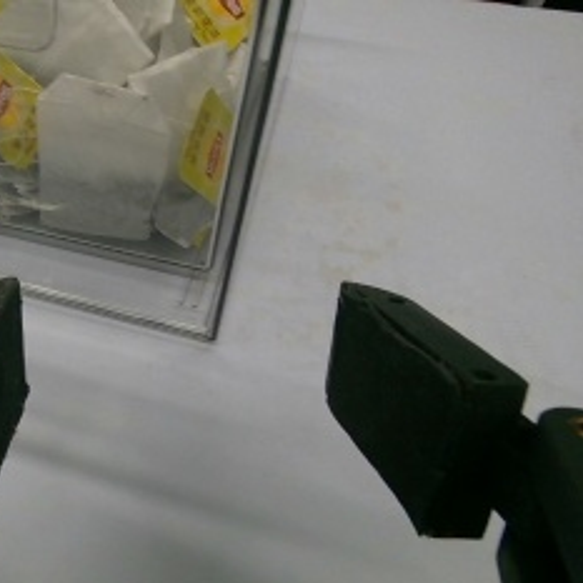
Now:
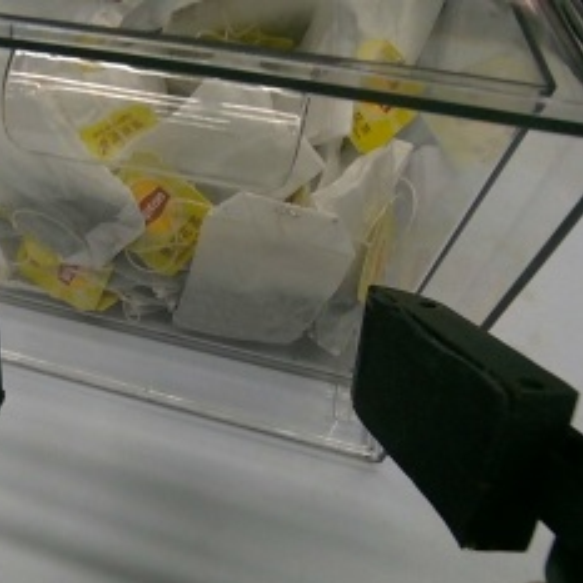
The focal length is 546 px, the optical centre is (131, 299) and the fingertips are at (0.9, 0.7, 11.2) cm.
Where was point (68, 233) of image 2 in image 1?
out of view
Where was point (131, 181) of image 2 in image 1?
out of view
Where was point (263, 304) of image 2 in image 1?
[105, 191]
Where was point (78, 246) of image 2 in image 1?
out of view
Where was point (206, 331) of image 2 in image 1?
[69, 228]
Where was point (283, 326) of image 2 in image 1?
[128, 215]
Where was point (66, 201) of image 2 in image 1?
out of view
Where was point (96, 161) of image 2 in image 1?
out of view
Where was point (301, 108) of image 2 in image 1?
out of view
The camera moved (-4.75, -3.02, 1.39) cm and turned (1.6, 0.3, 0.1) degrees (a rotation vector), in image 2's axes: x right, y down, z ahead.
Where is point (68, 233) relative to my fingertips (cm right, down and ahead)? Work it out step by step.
In image 1: out of view, so can't triangulate
Estimated depth: about 16.2 cm
Right of the camera = (x - centre x) * depth / focal length = (68 - 131) * 16.2 / 546 = -1.9 cm
Down from the camera = (y - centre y) * depth / focal length = (233 - 299) * 16.2 / 546 = -2.0 cm
Offset = (right, down, depth) - fingertips = (-1.9, -2.0, 16.2) - (0.9, 0.7, 11.2) = (-2.8, -2.7, 5.0) cm
Is that point where the fingertips would close? no
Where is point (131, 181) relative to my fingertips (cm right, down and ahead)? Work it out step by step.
In image 1: out of view, so can't triangulate
Estimated depth: about 14.4 cm
Right of the camera = (x - centre x) * depth / focal length = (131 - 131) * 14.4 / 546 = 0.0 cm
Down from the camera = (y - centre y) * depth / focal length = (181 - 299) * 14.4 / 546 = -3.1 cm
Offset = (right, down, depth) - fingertips = (0.0, -3.1, 14.4) - (0.9, 0.7, 11.2) = (-0.9, -3.8, 3.2) cm
Is that point where the fingertips would close? no
